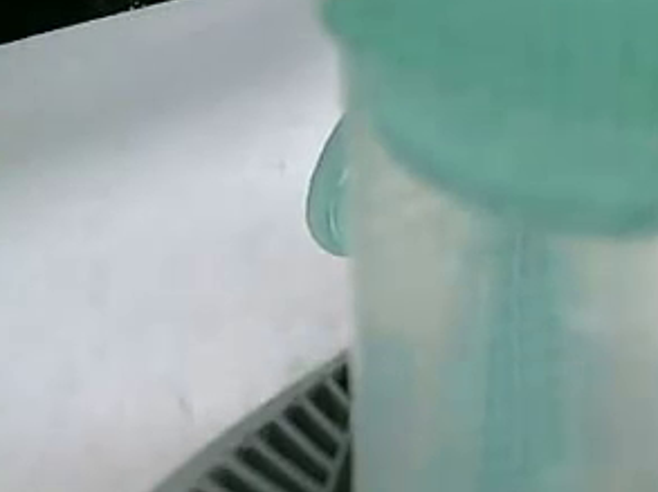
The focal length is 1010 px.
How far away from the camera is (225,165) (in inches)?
15.07

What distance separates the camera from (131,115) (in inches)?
16.21

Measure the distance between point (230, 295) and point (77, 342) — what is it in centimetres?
4.7

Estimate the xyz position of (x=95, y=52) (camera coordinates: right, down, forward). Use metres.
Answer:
(-0.099, -0.083, 0.449)

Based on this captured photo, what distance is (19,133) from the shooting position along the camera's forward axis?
0.411 meters

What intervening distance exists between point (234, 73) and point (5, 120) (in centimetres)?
8.9

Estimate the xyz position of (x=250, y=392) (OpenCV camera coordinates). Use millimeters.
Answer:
(-22, 42, 305)

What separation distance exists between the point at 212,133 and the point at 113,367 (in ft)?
0.371

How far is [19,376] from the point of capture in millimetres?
321

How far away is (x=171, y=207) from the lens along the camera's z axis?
0.368 metres

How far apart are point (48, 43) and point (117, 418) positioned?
21.4 cm

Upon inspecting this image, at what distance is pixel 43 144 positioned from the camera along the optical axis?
404 millimetres

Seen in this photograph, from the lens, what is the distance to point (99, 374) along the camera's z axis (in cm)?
31.8

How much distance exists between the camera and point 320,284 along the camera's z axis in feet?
1.092

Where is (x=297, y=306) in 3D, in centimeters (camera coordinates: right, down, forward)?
(-1.0, 1.9, 32.7)

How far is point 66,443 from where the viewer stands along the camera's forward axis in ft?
0.987
